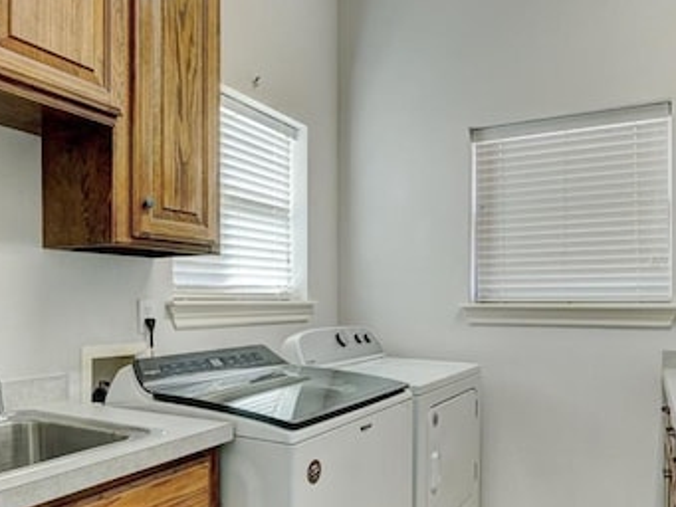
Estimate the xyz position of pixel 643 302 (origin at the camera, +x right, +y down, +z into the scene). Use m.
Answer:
(1.34, 0.22, 2.39)

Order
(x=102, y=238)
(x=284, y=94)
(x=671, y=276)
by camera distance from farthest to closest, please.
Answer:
(x=284, y=94) > (x=671, y=276) > (x=102, y=238)

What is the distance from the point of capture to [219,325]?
7.57 feet

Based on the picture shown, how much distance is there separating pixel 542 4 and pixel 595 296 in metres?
1.39

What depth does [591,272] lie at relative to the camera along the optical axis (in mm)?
2546

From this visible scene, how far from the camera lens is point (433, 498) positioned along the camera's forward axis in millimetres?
2056

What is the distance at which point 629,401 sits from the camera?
2.36m

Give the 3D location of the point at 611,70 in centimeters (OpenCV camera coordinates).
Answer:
(122, -80, 254)

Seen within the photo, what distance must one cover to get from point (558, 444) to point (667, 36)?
6.03 feet

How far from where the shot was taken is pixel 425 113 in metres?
3.00

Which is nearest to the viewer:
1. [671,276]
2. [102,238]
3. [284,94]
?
[102,238]

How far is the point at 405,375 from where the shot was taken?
229 cm

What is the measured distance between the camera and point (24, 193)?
168 cm

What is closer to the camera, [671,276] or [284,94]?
[671,276]

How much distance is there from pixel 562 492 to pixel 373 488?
130cm

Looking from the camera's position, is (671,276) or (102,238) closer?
(102,238)

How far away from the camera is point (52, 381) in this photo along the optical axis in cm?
168

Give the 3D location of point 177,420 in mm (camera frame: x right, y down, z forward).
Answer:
(-415, 439, 1457)

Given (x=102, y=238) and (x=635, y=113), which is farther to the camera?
(x=635, y=113)

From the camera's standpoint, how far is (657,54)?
245 cm

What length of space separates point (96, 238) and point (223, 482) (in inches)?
29.5

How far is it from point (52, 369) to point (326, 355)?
1.13 metres

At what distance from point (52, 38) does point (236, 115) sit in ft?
3.77
